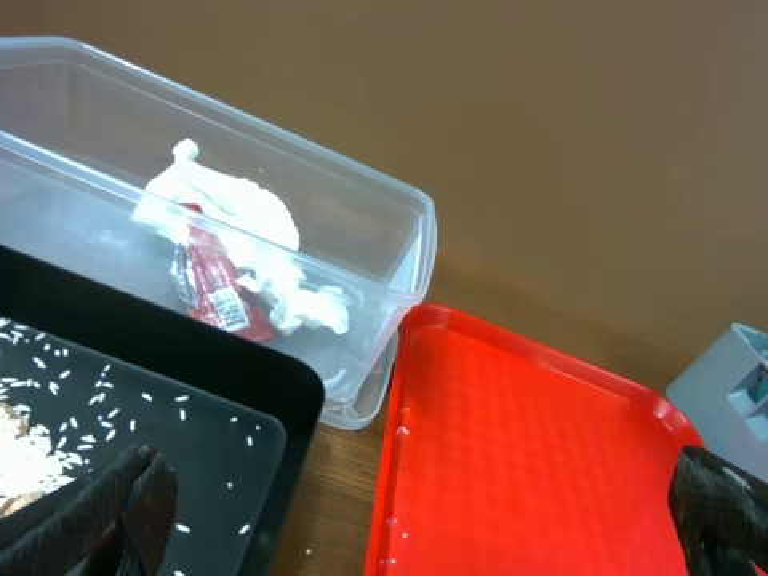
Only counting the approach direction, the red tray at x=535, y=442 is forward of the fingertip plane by 0.23 m.
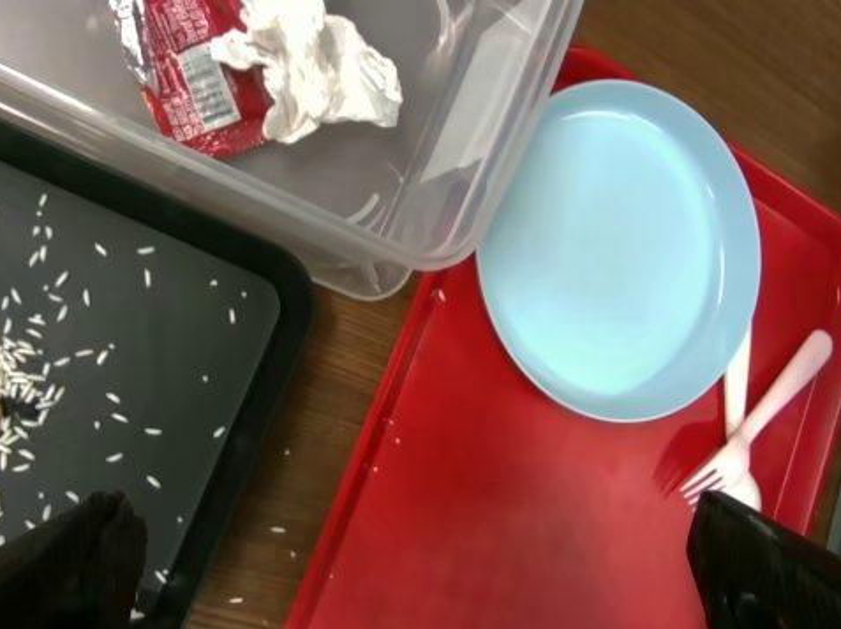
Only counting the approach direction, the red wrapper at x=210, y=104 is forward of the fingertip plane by 0.19 m.
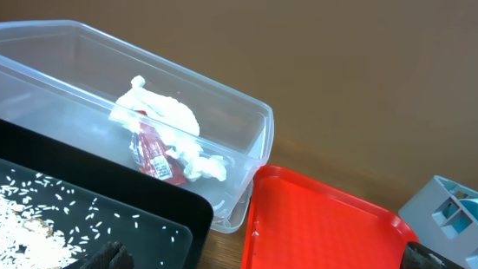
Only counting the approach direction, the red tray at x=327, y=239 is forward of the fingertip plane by 0.23 m.
